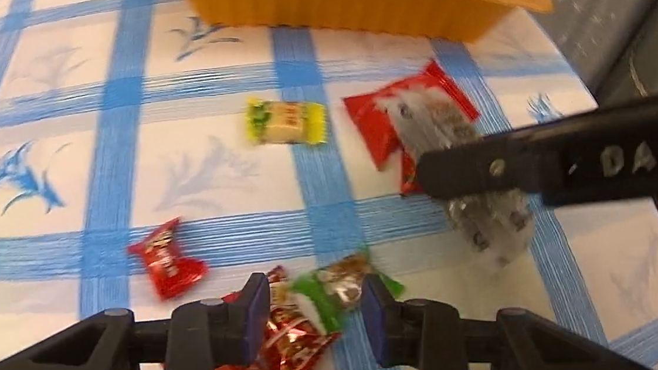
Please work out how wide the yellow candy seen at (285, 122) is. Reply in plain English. roughly 2.4 cm
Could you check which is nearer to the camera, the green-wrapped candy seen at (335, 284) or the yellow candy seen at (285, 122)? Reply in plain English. The green-wrapped candy sits closer.
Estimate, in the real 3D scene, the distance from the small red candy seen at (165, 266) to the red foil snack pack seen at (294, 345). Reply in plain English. Close to 6.5 cm.
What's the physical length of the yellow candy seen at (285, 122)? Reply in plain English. Looks like 4.7 cm.
